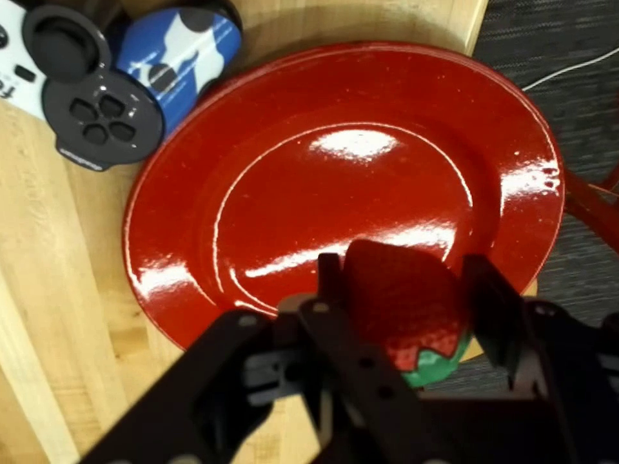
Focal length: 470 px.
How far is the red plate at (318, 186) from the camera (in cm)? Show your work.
Real span ≈ 22.9 cm
Opposite edges: (125, 219), (556, 147)
Apparent span = √((556 - 125)² + (219 - 147)²) = 437 px
Distance from the camera = focal length · real span / apparent span = 470 · 22.9 / 437 = 24.6 cm
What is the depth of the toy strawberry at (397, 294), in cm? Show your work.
Real span ≈ 5.2 cm
Opposite edges: (349, 247), (460, 356)
Apparent span = √((460 - 349)² + (356 - 247)²) = 156 px
Distance from the camera = focal length · real span / apparent span = 470 · 5.2 / 156 = 15.7 cm
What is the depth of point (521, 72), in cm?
129.4
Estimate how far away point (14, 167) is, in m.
0.25
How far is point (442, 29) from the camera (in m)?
0.23
